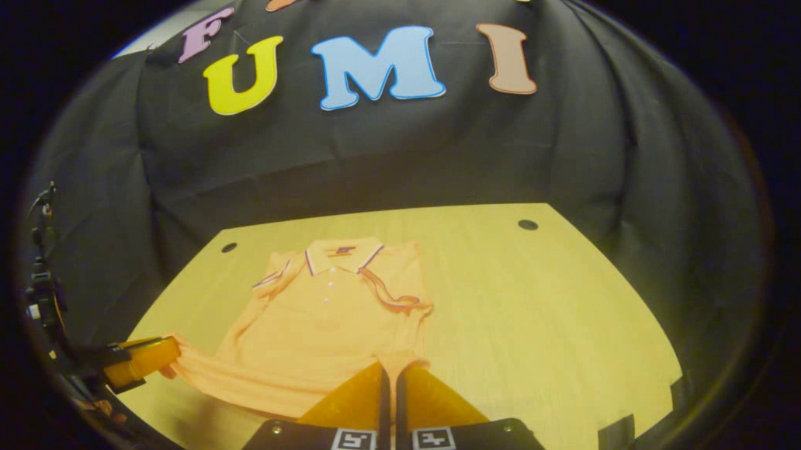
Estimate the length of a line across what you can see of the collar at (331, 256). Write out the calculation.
Physical span: about 15.6 cm
Opposite edges: (306, 258), (376, 254)
Span in the image = sqrt((376 - 306)^2 + (258 - 254)^2) = 70 px
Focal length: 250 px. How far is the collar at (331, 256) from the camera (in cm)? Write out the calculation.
Distance from the camera = focal length * physical span / span in the image = 250 * 15.6 / 70 = 55.7 cm
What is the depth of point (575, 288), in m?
0.357
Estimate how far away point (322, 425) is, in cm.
7.4
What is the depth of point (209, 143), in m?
0.610
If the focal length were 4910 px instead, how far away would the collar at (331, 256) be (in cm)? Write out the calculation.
Distance from the camera = focal length * physical span / span in the image = 4910 * 15.6 / 70 = 1094.2 cm
